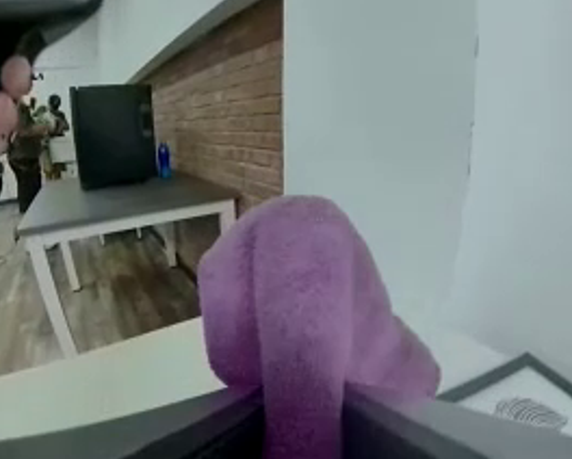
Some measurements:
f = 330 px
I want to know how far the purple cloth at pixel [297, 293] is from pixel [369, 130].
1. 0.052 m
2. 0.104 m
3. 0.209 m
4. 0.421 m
4. 0.421 m
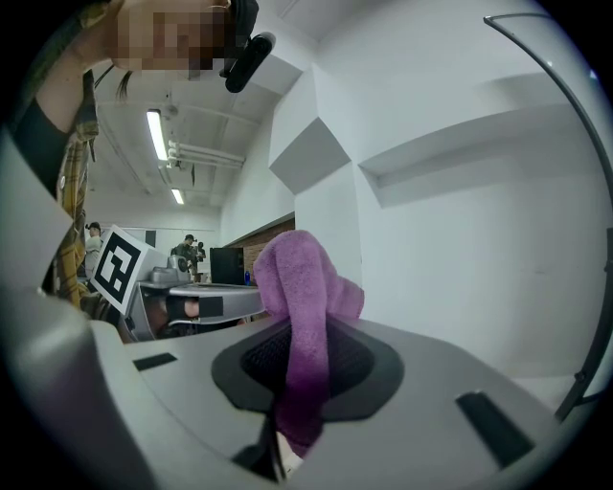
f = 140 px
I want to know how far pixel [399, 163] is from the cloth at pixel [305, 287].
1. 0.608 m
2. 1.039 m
1. 0.608 m
